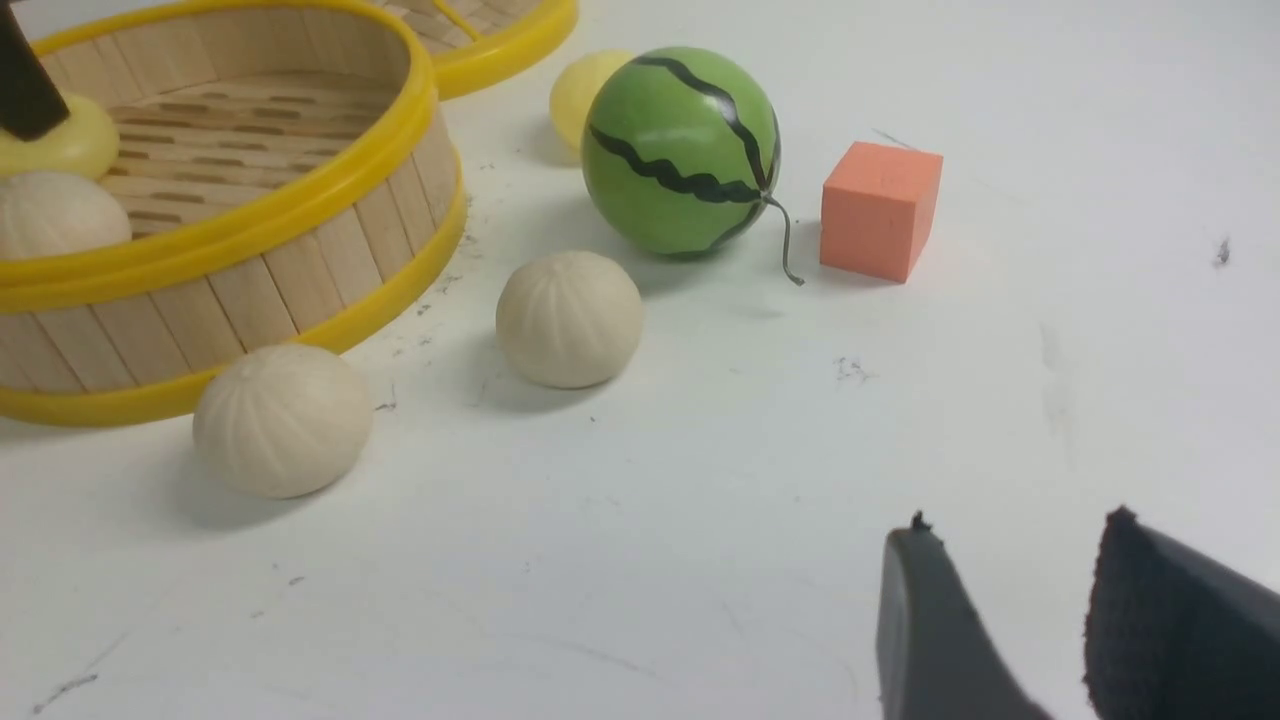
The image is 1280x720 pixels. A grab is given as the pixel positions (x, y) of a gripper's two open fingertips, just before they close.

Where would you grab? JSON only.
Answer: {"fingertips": [[160, 500], [423, 396]]}

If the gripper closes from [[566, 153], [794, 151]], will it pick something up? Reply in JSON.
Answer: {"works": true}

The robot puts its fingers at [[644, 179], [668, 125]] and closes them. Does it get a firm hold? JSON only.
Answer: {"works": false, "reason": "too_narrow"}

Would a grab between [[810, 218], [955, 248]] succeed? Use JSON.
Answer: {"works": true}

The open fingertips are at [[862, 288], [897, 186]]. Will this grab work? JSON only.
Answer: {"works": true}

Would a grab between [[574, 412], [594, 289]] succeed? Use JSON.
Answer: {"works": true}

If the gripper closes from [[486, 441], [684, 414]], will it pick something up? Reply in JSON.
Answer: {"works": false, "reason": "misses"}

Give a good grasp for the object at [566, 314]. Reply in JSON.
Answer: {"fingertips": [[483, 361], [663, 330]]}

